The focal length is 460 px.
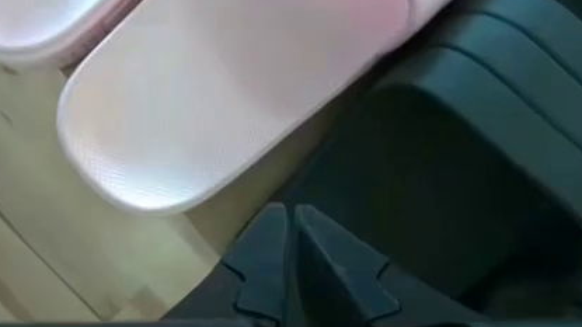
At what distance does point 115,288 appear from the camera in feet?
1.111

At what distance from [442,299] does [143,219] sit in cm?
30.9

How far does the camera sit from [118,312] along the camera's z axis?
33.8cm

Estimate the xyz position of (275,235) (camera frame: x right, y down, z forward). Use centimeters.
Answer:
(-0.3, 1.3, 8.7)

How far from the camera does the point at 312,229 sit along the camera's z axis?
0.298ft

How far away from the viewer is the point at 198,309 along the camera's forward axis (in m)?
0.060

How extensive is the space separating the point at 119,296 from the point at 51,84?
0.170m

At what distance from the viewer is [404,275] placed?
0.072m

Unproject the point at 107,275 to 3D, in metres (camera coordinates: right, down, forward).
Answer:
(-0.139, 0.085, 0.338)

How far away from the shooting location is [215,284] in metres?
0.068

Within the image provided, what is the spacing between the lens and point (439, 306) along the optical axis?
6.3cm

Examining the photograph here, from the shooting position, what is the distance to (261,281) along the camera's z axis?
69 millimetres

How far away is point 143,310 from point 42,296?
3.00 inches

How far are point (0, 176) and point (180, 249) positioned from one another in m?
0.147

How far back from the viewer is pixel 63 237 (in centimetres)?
33.5

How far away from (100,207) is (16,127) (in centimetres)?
8.9

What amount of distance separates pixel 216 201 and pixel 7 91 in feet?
0.595

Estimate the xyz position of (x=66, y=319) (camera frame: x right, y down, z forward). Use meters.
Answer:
(-0.169, 0.117, 0.334)
